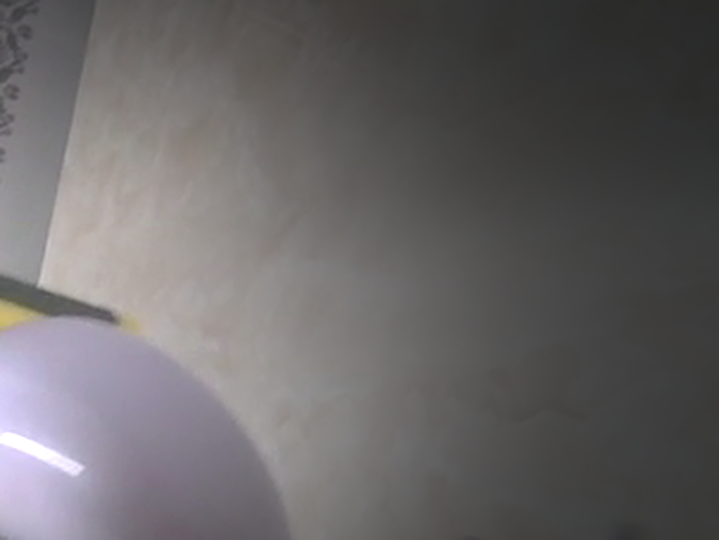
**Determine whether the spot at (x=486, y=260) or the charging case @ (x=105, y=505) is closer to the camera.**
The charging case @ (x=105, y=505), it seems.

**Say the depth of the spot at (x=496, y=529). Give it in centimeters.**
I'd say 33.6 centimeters.

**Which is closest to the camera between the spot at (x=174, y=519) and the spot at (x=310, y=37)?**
Looks like the spot at (x=174, y=519).

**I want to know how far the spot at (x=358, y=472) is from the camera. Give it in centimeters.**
Around 39.7 centimeters.

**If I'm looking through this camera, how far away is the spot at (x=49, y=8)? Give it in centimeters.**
83.8 centimeters.

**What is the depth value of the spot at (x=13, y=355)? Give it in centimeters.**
It's roughly 9.9 centimeters from the lens.

